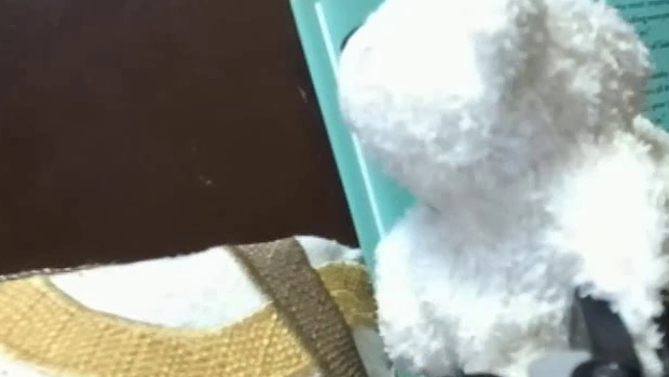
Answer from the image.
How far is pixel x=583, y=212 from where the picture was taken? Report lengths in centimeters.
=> 15.2 centimeters
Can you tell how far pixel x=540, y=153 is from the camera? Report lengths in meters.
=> 0.153 meters
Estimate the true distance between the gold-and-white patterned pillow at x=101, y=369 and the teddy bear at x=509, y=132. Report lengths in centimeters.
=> 10.4 centimeters
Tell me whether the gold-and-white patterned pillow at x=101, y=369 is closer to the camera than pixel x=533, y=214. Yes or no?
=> no
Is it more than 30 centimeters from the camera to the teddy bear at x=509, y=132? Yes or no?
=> no
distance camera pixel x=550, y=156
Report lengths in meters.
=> 0.154 meters
